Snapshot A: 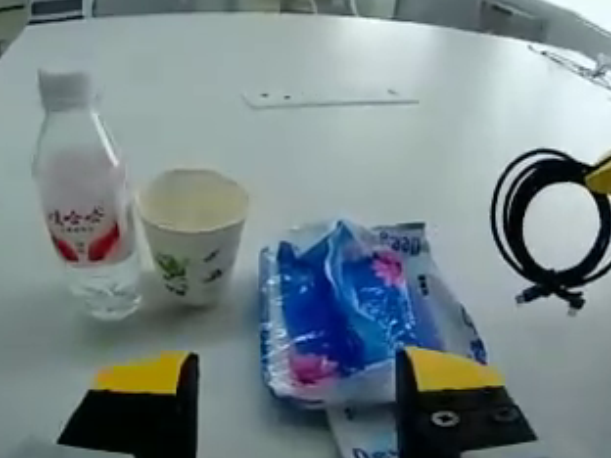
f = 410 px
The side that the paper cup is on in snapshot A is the left.
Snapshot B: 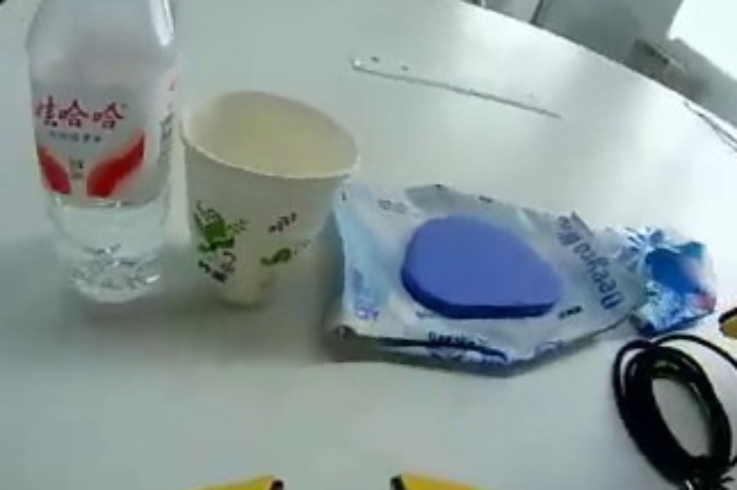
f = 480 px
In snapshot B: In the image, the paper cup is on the left.
